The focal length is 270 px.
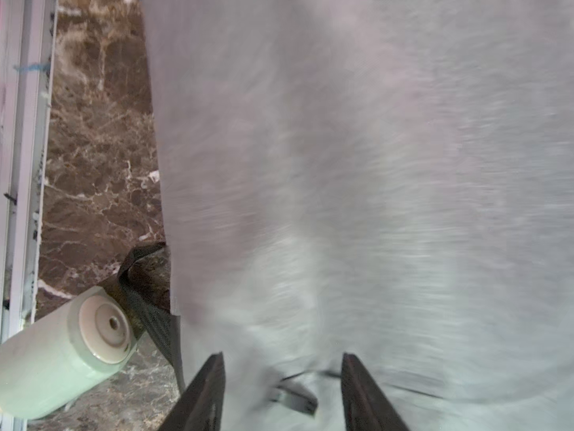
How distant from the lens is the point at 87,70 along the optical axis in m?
0.219

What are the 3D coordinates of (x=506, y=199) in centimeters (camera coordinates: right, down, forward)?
(11.6, -0.8, 14.2)

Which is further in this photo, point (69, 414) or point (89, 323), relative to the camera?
point (69, 414)

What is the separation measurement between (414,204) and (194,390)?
118 mm

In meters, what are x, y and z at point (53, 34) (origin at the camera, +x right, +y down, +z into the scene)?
(-0.192, -0.140, 0.216)

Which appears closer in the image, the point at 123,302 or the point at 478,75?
the point at 478,75

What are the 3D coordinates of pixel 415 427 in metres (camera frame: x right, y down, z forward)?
(0.076, 0.117, 0.157)

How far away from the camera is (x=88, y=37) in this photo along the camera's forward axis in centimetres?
21.7

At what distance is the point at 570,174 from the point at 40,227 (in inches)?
14.81

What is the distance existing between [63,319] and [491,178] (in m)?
0.258

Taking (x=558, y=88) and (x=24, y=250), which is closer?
(x=558, y=88)

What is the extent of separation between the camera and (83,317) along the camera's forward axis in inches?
6.57

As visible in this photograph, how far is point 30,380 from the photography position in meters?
0.154

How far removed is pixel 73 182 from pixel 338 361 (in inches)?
9.81

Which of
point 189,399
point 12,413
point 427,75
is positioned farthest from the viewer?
point 12,413

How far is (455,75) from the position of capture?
13.6cm

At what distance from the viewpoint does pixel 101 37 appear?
21.8 cm

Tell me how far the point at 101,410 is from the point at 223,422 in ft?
0.465

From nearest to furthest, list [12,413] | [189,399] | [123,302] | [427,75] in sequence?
[189,399]
[427,75]
[12,413]
[123,302]

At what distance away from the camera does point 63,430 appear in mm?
241

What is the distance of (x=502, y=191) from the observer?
0.142m

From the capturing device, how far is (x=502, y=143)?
14.1 cm
